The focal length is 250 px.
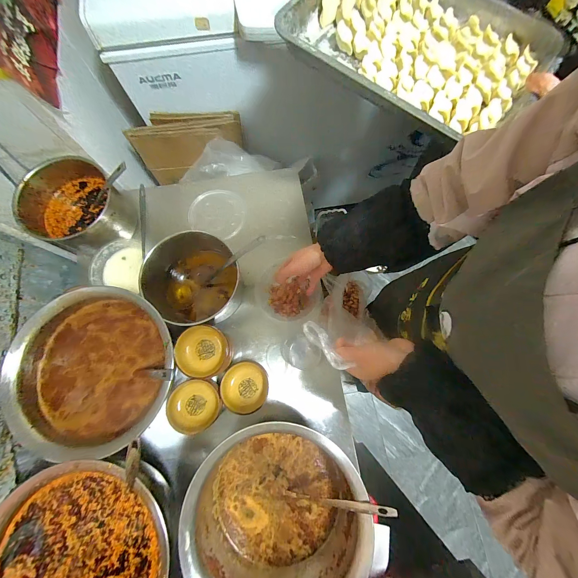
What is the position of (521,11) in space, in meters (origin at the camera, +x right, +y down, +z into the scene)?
(0.380, -0.455, 0.413)

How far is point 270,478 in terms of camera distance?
489mm

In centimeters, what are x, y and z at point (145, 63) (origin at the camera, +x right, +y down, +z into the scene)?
(-32.4, -51.0, 57.0)

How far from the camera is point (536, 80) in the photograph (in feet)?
1.166

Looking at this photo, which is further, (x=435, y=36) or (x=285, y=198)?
(x=285, y=198)

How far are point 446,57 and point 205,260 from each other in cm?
59.1

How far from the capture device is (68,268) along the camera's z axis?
63.5 centimetres

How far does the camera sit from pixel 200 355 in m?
0.516

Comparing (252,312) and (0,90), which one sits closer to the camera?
(0,90)

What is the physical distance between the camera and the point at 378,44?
1.327 ft

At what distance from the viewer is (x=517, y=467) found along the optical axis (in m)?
0.248

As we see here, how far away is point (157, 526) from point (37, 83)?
31.15 inches

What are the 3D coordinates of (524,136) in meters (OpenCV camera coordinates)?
(0.203, -0.132, 0.217)

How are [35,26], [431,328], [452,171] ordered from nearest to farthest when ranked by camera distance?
1. [452,171]
2. [431,328]
3. [35,26]

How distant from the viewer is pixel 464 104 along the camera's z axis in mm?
383

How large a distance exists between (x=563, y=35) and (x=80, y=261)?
3.403 ft

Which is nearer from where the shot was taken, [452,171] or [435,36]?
[452,171]

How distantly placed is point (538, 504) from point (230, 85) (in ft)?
3.037

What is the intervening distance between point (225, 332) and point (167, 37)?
655mm

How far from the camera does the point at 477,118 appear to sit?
381 millimetres

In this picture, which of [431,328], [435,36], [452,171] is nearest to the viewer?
[452,171]

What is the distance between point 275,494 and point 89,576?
30.6 centimetres

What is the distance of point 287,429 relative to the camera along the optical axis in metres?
0.417
